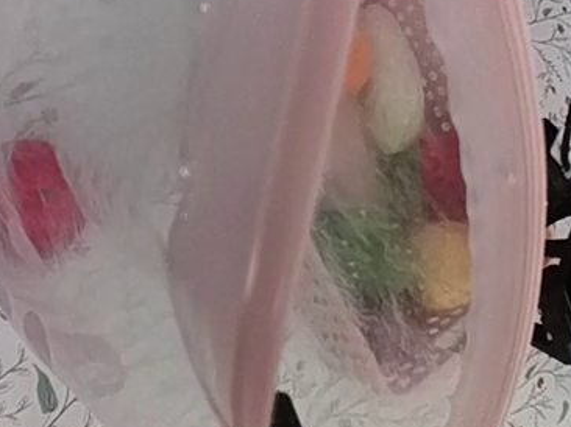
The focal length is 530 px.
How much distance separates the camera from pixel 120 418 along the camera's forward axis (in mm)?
334

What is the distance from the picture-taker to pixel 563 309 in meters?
0.275

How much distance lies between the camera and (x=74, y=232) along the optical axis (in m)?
0.309

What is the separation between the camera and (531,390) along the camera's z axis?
0.491m

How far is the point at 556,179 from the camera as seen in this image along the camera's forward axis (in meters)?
0.278

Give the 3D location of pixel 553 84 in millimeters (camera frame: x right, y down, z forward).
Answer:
(323, -145, 571)

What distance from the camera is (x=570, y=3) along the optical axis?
623 mm

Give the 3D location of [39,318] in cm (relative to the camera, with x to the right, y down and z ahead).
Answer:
(-15.6, 7.1, 31.4)

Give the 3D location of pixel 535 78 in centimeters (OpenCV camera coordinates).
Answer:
(29.4, -14.9, 55.9)

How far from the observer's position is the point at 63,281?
1.016 ft

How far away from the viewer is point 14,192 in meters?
0.301

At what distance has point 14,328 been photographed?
0.320m
